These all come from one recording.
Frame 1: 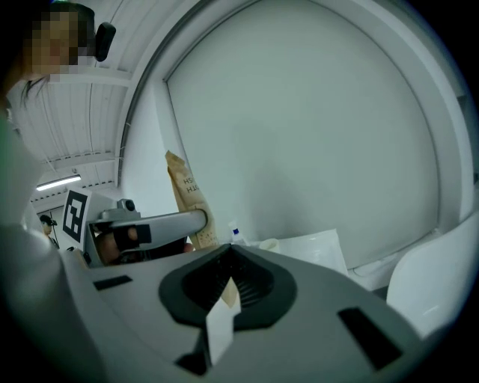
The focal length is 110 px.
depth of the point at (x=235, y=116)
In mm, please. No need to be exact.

~557 mm

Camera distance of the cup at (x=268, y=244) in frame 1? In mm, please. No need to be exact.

~383 mm

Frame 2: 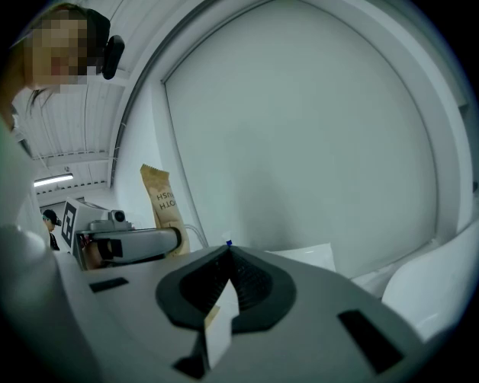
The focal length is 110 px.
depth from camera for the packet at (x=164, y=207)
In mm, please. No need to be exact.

~112 mm

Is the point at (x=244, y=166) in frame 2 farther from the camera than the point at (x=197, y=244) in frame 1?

yes

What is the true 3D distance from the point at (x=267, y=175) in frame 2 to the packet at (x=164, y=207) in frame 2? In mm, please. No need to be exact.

~476 mm

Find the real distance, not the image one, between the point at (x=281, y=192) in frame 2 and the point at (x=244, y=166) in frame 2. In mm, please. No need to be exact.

~217 mm

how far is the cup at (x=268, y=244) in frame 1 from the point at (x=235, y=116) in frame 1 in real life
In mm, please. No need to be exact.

~644 mm

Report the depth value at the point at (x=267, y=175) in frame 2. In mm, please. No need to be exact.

~526 mm

